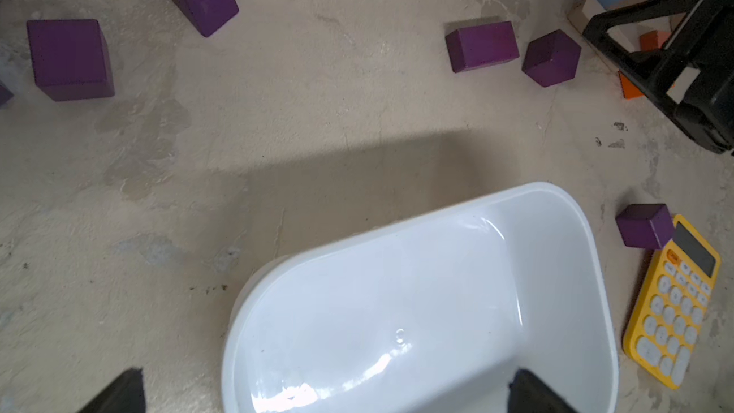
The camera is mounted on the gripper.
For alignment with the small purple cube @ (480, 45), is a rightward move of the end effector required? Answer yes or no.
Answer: Yes
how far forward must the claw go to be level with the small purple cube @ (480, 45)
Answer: 241 mm
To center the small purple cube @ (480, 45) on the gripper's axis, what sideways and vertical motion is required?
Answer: 117 mm to the right, then 37 mm up
